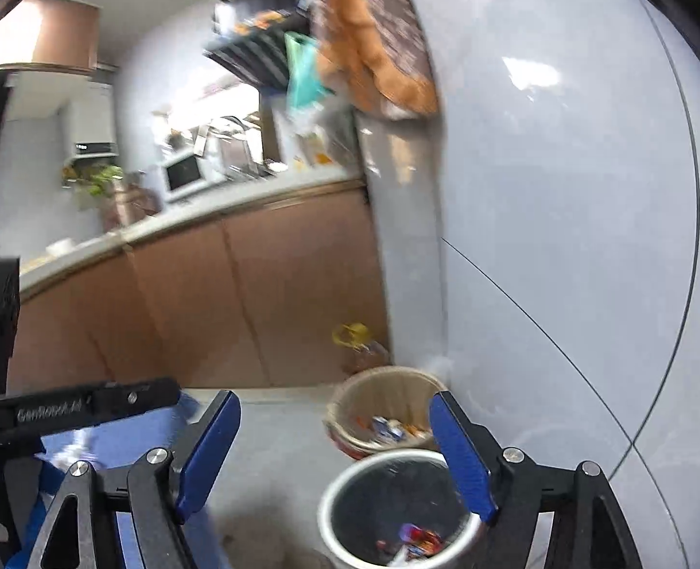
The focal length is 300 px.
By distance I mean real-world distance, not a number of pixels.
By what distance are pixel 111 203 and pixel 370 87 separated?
4.398ft

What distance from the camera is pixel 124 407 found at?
118 mm

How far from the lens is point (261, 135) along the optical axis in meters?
1.25

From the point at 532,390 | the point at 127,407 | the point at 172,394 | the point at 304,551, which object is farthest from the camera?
the point at 304,551

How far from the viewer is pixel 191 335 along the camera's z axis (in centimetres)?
100.0

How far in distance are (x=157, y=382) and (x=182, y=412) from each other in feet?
1.28

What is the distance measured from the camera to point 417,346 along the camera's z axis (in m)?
0.75

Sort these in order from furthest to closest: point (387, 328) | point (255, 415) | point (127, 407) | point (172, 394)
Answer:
point (255, 415)
point (387, 328)
point (172, 394)
point (127, 407)

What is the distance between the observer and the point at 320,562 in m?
0.43

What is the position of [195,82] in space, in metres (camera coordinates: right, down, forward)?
(-0.811, -1.141, 1.201)

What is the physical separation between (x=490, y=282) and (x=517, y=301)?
86mm

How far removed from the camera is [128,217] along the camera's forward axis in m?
1.11

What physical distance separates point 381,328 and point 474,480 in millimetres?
873

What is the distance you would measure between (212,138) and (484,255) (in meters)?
1.37

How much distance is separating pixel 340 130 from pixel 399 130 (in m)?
0.13

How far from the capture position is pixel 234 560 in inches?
17.92

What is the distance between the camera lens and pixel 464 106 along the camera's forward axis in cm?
32.3

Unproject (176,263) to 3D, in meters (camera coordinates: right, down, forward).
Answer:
(-0.597, -0.086, 0.909)

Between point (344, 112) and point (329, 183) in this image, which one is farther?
point (329, 183)

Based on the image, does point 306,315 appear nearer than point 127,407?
No

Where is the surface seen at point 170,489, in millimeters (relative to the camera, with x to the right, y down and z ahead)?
(-47, 52, 54)

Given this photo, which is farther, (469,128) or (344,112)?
(344,112)

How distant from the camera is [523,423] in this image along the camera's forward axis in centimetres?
26.7
